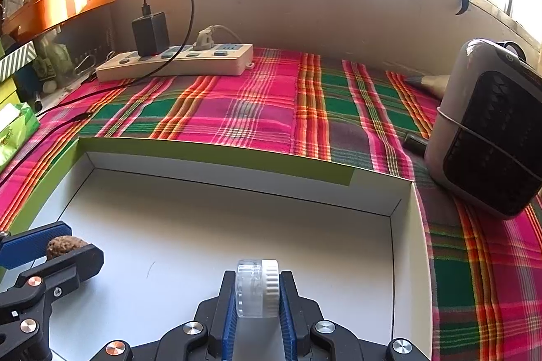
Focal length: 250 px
**Question:** Would a hand coming straight in from the right edge of the frame pass the walnut's horizontal position before reaching the white cap near <257, 287>'s?
**Answer:** no

**Question:** Which is horizontally closer to the left edge of the image, the walnut or the white cap near <257, 287>?
**Answer:** the walnut

